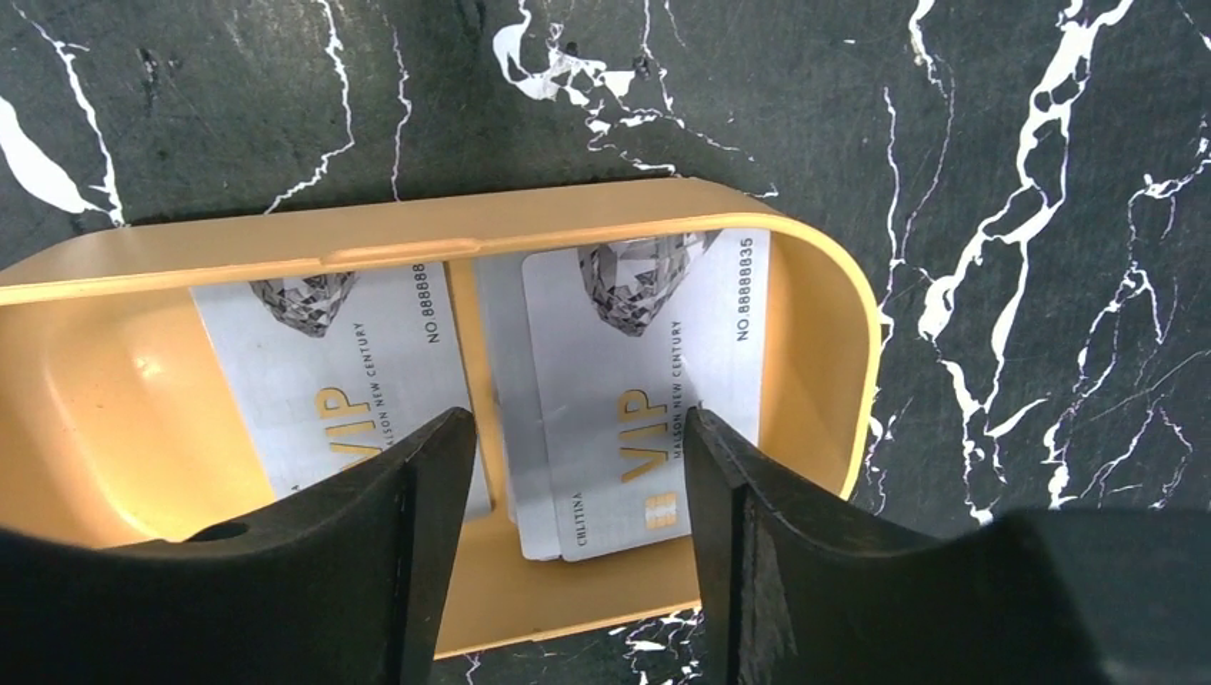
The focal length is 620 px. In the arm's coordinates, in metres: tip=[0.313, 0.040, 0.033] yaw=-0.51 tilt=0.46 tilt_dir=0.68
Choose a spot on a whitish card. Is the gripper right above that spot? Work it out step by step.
Whitish card: at (334, 343)
Spot straight below the gripper: (573, 422)
Error right in the picture ≈ -0.054 m
Error up in the picture ≈ 0.019 m
Picture right, in the arm's axes = (cos(yaw), sin(yaw)) = (cos(-0.51), sin(-0.51)) = (0.873, -0.488)
Picture up, in the arm's axes = (-sin(yaw), cos(yaw)) = (0.488, 0.873)
Move = error right × picture right + error up × picture up = -0.054 × (0.873, -0.488) + 0.019 × (0.488, 0.873) = (-0.038, 0.043) m
New position = tip + move = (0.313, 0.040) + (-0.038, 0.043) = (0.275, 0.083) m
Length of the move = √((-0.038)² + 0.043²) = 0.057 m
Lined up (within 0.02 m)? 0.057 ≥ 0.02, so no
